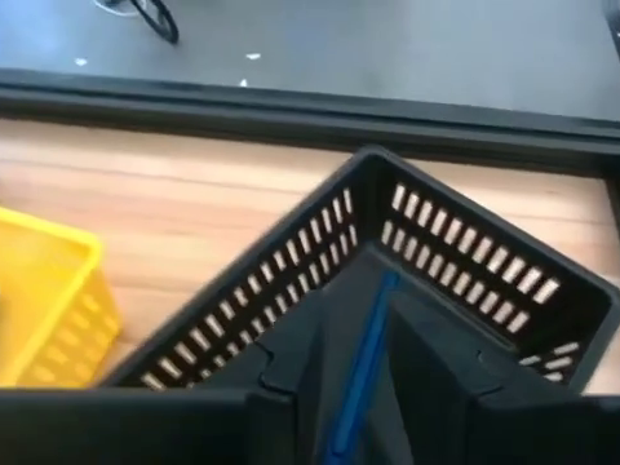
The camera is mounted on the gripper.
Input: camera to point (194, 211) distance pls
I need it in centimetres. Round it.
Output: About 24 centimetres.
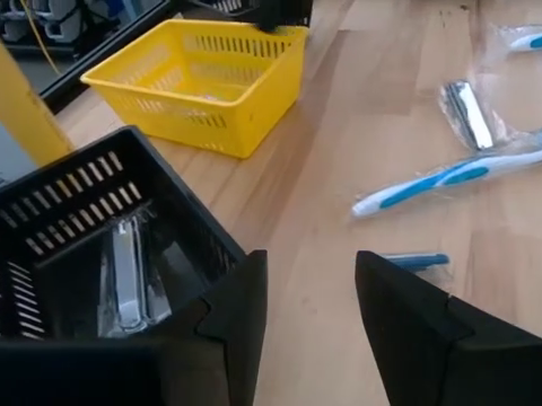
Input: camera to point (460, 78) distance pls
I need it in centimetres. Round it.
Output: About 30 centimetres.
